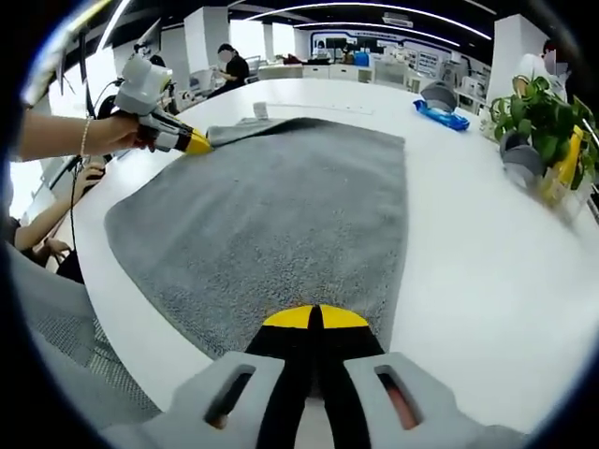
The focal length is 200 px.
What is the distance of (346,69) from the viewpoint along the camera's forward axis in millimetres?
2006

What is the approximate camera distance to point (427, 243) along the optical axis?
154 mm

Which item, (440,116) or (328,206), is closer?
(328,206)

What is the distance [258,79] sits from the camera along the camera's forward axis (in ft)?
8.04

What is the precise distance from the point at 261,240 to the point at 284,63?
400.4 cm

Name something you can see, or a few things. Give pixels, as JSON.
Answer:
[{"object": "white column", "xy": [201, 37]}]

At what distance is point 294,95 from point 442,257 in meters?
0.61

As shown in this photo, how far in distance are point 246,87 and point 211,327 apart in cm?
106.5

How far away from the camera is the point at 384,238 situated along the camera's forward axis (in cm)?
15.6

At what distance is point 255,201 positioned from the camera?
0.627 feet

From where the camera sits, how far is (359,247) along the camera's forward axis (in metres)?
0.15

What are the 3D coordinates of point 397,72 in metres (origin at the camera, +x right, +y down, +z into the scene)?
(1.129, -1.888, 1.846)

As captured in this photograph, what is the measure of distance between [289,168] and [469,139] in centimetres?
46.5

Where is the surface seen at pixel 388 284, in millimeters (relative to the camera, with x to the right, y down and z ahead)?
(57, 47, 129)

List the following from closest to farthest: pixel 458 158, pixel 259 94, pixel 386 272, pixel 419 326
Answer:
pixel 419 326
pixel 386 272
pixel 458 158
pixel 259 94

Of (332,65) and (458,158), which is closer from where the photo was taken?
(458,158)

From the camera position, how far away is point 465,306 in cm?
10.9

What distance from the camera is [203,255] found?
0.484ft
